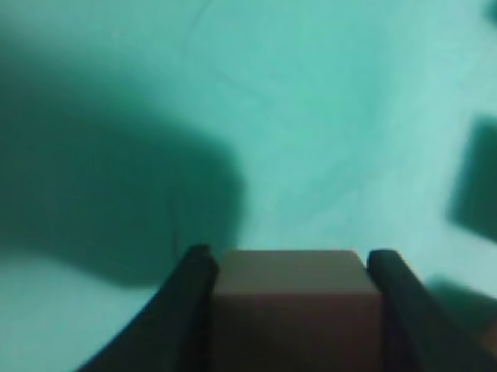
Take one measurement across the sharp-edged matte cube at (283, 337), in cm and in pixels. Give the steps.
Real span ~ 2.8 cm
Opposite edges: (212, 337), (380, 337)
Span in the image = 380 - 212 = 168 px
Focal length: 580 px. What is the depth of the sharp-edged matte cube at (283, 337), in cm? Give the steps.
Distance from the camera = focal length * real span / span in the image = 580 * 2.8 / 168 = 9.7 cm
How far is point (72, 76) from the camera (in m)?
0.148
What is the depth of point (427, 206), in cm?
16.2
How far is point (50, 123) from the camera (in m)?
0.149
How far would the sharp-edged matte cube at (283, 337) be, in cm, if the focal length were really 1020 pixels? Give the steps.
Distance from the camera = focal length * real span / span in the image = 1020 * 2.8 / 168 = 17.0 cm
